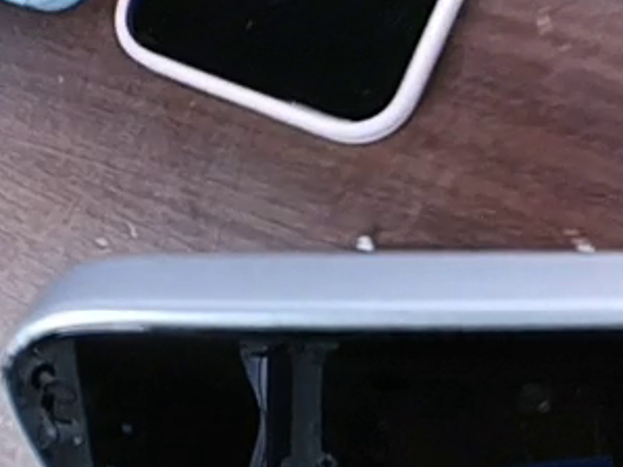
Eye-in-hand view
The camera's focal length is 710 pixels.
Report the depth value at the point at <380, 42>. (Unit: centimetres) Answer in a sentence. The point at <380, 42> has a depth from the camera of 14.7 cm.
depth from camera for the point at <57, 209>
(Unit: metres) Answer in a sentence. Relative to the camera, the point at <57, 209> sits at a depth of 0.172 m.
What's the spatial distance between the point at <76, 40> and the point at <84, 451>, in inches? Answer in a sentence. The actual distance between the point at <76, 40> and the point at <84, 451> is close to 5.4 in.
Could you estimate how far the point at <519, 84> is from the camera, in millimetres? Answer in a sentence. The range from the camera to the point at <519, 84> is 153 mm.
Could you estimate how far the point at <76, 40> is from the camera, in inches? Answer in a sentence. The camera sees the point at <76, 40> at a depth of 6.9 in.
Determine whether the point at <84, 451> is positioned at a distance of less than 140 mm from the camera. yes
